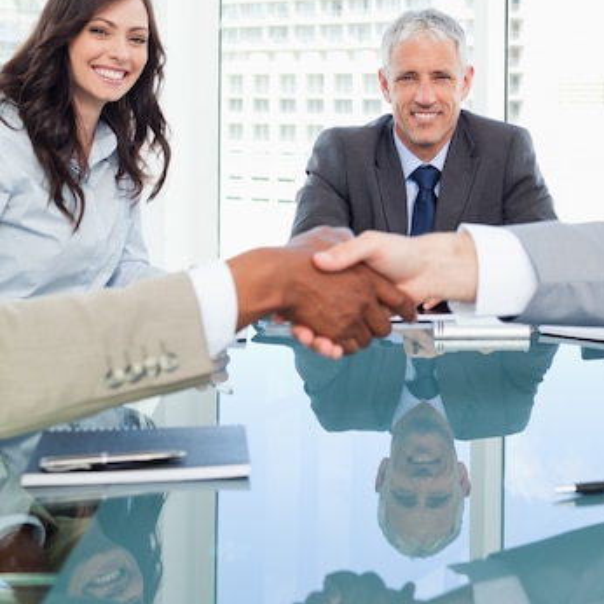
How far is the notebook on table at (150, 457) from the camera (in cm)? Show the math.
Opposite edges: (30, 459), (249, 451)
Real size ≈ 26.6 cm
Size in the image = √((249 − 30)² + (459 − 451)²) = 219 px
Focal length ≈ 1170 px
Depth = focal length × real size / size in the image = 1170 × 26.6 / 219 = 142.1 cm
